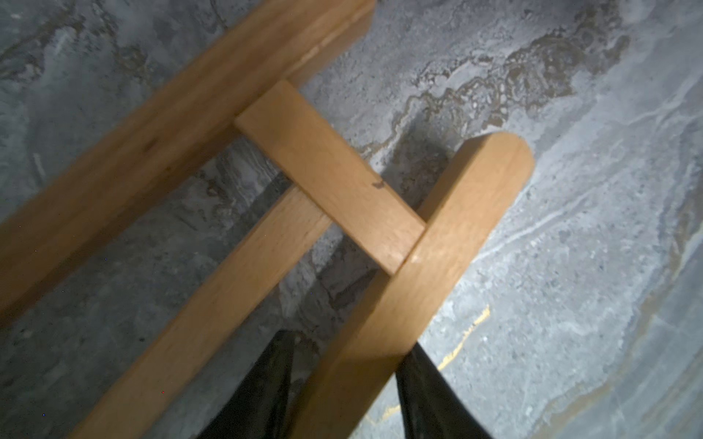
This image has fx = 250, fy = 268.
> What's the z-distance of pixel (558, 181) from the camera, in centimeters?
10.4 centimeters
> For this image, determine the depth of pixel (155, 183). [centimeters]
8.2 centimeters
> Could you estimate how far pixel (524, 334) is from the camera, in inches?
4.1 inches
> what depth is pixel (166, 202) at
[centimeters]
9.8 centimeters
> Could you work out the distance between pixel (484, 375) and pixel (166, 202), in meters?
0.148 meters
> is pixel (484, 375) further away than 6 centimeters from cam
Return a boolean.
true
